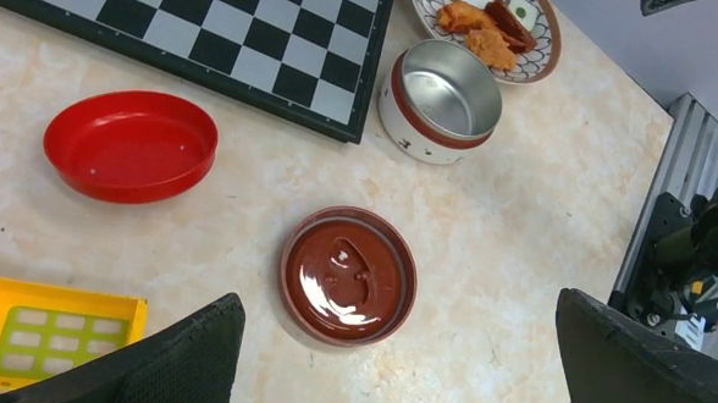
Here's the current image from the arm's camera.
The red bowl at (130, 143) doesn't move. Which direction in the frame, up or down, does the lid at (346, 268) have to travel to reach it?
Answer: up
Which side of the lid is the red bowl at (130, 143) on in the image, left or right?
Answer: left
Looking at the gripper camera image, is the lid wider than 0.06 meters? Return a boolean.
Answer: True
